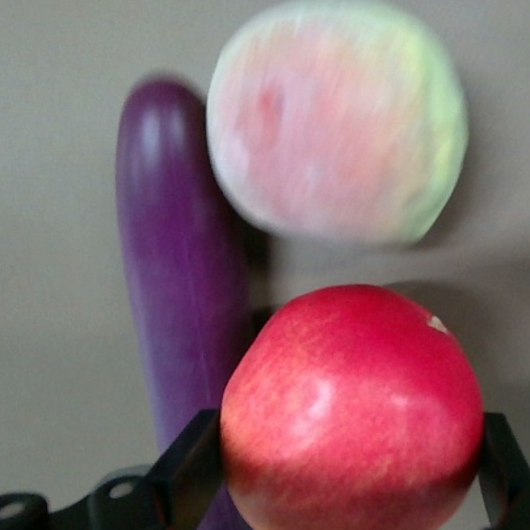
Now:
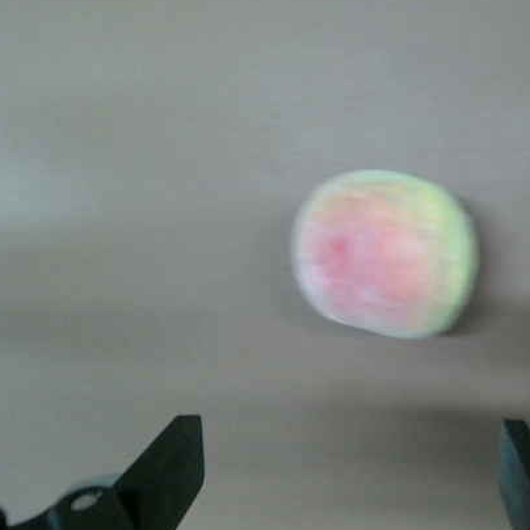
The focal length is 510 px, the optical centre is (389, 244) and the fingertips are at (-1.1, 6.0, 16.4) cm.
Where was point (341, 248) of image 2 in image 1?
[270, 104]
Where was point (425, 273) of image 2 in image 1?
[401, 137]
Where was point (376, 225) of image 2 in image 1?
[325, 66]
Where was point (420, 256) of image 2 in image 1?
[393, 111]
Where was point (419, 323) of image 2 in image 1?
[389, 216]
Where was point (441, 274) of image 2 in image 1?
[425, 141]
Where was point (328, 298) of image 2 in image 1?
[250, 182]
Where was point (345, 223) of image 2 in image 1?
[277, 66]
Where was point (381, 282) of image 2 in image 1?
[331, 153]
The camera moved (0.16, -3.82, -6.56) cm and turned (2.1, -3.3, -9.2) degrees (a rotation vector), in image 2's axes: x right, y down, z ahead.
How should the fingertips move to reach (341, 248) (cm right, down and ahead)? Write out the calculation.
Match in image 1: (270, 104)
Lens distortion: small
Without the rotation = (270, 104) rotated by (-2.1, 3.3, 9.2) degrees = (323, 111)
Shift in y = 111 - 248 = -137 px
Pixels from centre = 111 - 244 = -133 px
Depth = (focal length * move down - pixels from centre * move ahead) / shift = (510 * (-3.82) - (-133) * (-6.56)) / (-137) = (-1948.2 - 872.48) / (-137) = -2820.68 / (-137) = 20.6 cm
Right of the camera = (x - centre x) * depth / focal length = (341 - 389) * 20.6 / 510 = -1.9 cm
Down from the camera = (y - centre y) * depth / focal length = (248 - 244) * 20.6 / 510 = 0.2 cm
Offset = (right, down, depth) - fingertips = (-1.9, 0.2, 20.6) - (-1.1, 6.0, 16.4) = (-0.8, -5.8, 4.2) cm
Is that point where the fingertips would close? no
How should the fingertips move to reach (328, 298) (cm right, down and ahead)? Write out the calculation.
Match in image 1: (250, 182)
Lens distortion: small
Without the rotation = (250, 182) rotated by (-2.1, 3.3, 9.2) degrees = (291, 183)
Shift in y = 183 - 298 = -115 px
Pixels from centre = 183 - 244 = -61 px
Depth = (focal length * move down - pixels from centre * move ahead) / shift = (510 * (-3.82) - (-61) * (-6.56)) / (-115) = (-1948.2 - 400.16) / (-115) = -2348.36 / (-115) = 20.4 cm
Right of the camera = (x - centre x) * depth / focal length = (328 - 389) * 20.4 / 510 = -2.4 cm
Down from the camera = (y - centre y) * depth / focal length = (298 - 244) * 20.4 / 510 = 2.2 cm
Offset = (right, down, depth) - fingertips = (-2.4, 2.2, 20.4) - (-1.1, 6.0, 16.4) = (-1.3, -3.8, 4.0) cm
Is that point where the fingertips would close? no
